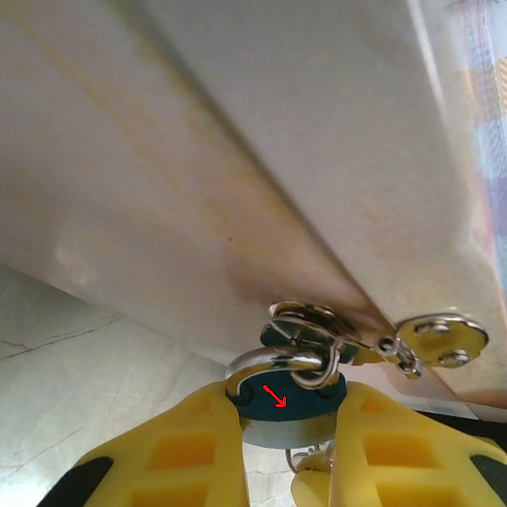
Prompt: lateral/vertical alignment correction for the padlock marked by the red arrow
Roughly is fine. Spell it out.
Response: One millimetre to the left; nine millimetres up

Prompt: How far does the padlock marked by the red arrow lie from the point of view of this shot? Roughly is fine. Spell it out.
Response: Eighty-two millimetres

